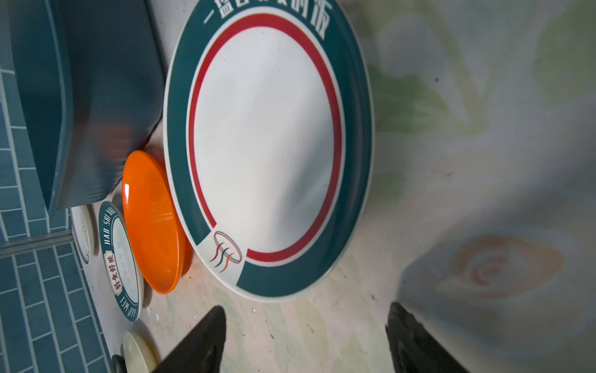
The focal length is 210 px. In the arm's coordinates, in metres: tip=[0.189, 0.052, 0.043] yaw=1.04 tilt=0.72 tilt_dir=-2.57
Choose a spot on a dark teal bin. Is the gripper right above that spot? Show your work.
Dark teal bin: pixel (90, 74)
Spot straight below the gripper: (337, 279)
Offset right in the picture ≈ -0.166 m
Offset up in the picture ≈ 0.121 m
Picture right, in the arm's axes = (cos(yaw), sin(yaw)) = (cos(1.04), sin(1.04)) = (0.506, 0.862)
Picture up, in the arm's axes = (-sin(yaw), cos(yaw)) = (-0.862, 0.506)
Move = offset right * picture right + offset up * picture up = -0.166 * (0.506, 0.862) + 0.121 * (-0.862, 0.506) = (-0.188, -0.082) m
New position = tip + move = (0.189, 0.052) + (-0.188, -0.082) = (0.001, -0.030) m
Length of the move = sqrt((-0.188)^2 + (-0.082)^2) = 0.205 m
Lined up (within 0.02 m)? 0.205 >= 0.02, so no
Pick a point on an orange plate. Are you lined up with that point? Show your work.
Orange plate: pixel (160, 245)
Spot straight below the gripper: (337, 279)
Offset right in the picture ≈ -0.232 m
Offset up in the picture ≈ -0.032 m, after correcting for the viewing angle (in raw pixels, the point is above the landing spot)
Picture right, in the arm's axes = (cos(yaw), sin(yaw)) = (cos(1.04), sin(1.04)) = (0.506, 0.862)
Picture up, in the arm's axes = (-sin(yaw), cos(yaw)) = (-0.862, 0.506)
Move = offset right * picture right + offset up * picture up = -0.232 * (0.506, 0.862) + (-0.032) * (-0.862, 0.506) = (-0.090, -0.216) m
New position = tip + move = (0.189, 0.052) + (-0.090, -0.216) = (0.099, -0.164) m
Length of the move = sqrt((-0.090)^2 + (-0.216)^2) = 0.234 m
Lined up (within 0.02 m)? 0.234 >= 0.02, so no
